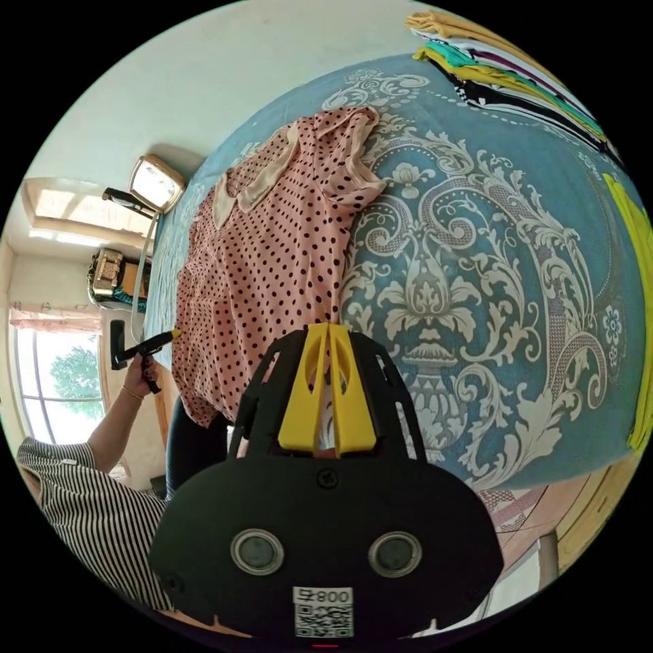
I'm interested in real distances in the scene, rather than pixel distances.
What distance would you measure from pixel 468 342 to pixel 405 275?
0.088m

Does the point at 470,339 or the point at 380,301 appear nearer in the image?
the point at 470,339

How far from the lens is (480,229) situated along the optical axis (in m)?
0.135

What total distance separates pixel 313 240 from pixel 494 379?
0.821 feet

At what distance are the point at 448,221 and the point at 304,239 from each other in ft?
0.568

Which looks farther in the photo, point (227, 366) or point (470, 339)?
point (227, 366)

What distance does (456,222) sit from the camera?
0.148 m

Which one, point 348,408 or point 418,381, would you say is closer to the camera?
point 348,408

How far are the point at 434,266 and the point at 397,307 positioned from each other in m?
0.054

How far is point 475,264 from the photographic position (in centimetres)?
14.0

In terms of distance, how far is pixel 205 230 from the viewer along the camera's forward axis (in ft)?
1.450

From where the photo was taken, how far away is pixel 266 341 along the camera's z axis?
26.2cm

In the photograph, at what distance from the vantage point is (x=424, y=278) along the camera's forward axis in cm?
16.6

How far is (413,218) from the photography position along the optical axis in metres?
0.171

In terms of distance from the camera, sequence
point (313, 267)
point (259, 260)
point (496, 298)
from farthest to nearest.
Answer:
point (259, 260) > point (313, 267) > point (496, 298)

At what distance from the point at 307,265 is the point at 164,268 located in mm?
955

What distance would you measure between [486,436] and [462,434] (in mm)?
24

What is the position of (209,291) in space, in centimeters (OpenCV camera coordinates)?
(-26.4, -9.0, 36.7)

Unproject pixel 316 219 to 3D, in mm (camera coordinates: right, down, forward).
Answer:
(-16, -147, 223)

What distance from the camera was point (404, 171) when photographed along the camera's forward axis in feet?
0.573

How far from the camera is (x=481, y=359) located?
13.6cm

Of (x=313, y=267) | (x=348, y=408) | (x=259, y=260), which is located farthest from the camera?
(x=259, y=260)

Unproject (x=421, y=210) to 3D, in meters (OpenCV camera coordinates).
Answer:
(0.099, -0.130, 0.166)
